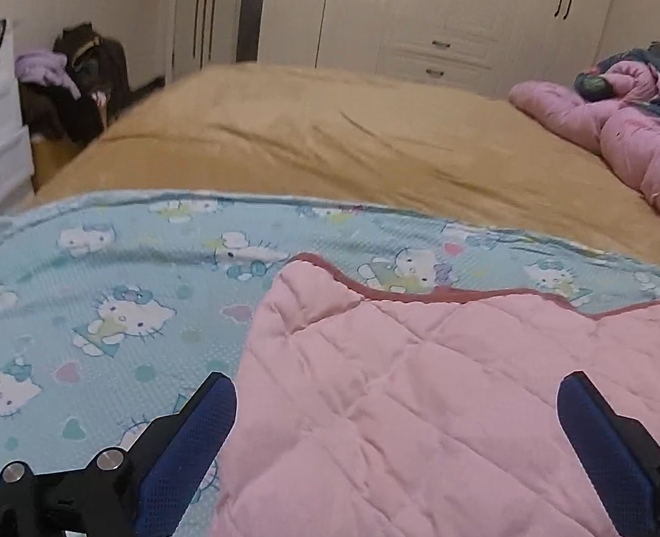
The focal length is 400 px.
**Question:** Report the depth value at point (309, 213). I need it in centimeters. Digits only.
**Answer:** 60.9

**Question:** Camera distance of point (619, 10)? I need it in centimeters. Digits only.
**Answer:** 176.8

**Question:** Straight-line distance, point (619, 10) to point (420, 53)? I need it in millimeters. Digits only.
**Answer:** 1541

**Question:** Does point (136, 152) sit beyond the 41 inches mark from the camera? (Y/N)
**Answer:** N

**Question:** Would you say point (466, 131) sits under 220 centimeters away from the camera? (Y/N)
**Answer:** Y

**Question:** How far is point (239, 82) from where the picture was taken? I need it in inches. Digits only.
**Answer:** 49.6

